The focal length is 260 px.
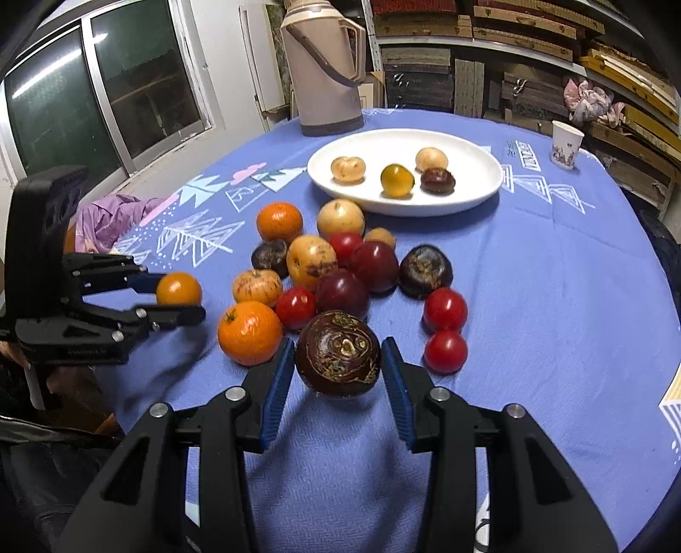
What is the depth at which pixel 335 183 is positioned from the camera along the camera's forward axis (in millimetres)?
321

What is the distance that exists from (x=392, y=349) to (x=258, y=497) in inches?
4.76

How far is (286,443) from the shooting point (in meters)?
0.135

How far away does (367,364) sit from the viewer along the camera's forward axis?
0.361ft

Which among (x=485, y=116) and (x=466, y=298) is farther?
(x=485, y=116)

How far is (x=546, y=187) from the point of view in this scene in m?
0.282

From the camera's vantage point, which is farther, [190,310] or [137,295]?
[137,295]

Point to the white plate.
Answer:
(490, 187)

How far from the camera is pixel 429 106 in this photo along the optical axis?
1164 millimetres

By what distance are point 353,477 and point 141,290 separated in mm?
205

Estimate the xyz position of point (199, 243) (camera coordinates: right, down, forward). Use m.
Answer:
(-0.179, -0.049, 0.306)

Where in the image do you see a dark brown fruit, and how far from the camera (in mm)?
(339, 360), 108 mm

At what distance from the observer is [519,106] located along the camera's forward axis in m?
0.849

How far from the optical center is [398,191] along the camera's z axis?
0.268m

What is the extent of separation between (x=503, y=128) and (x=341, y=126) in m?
0.415

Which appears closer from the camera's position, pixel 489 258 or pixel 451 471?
pixel 451 471

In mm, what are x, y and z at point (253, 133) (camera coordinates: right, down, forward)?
(-521, -928, 1405)

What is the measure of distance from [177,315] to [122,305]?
0.612 feet

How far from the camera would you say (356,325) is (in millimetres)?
120
